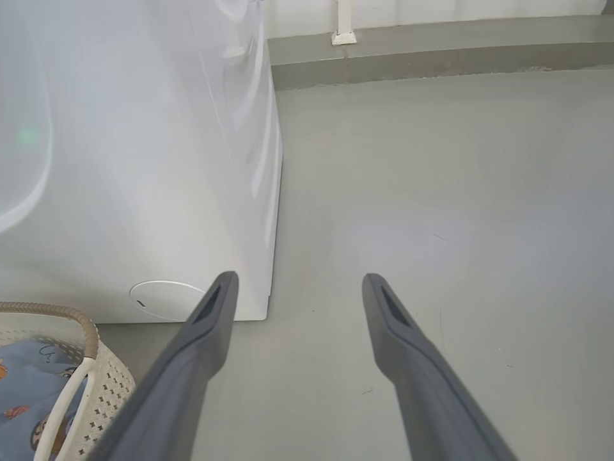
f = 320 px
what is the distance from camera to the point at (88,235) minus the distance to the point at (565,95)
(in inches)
-19.7 inches
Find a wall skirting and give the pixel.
(456,57)
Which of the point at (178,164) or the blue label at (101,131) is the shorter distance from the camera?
The camera can't see the blue label from here.
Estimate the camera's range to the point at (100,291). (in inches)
14.1 inches
